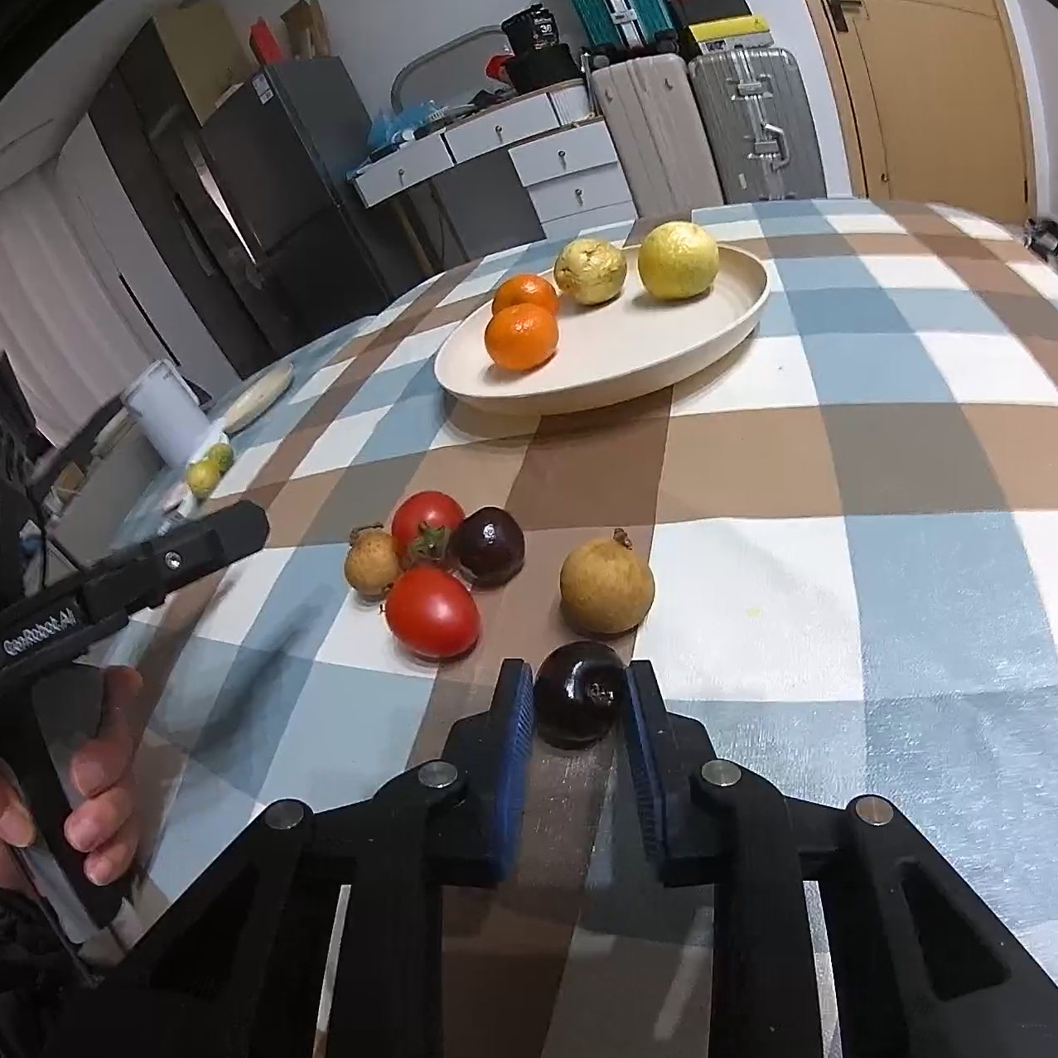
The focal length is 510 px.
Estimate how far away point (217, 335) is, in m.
2.19
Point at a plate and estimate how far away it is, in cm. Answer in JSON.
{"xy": [272, 383], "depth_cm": 82.6}
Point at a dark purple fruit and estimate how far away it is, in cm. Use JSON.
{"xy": [581, 685], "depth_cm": 12.1}
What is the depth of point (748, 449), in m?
0.19
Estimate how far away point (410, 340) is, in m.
0.42
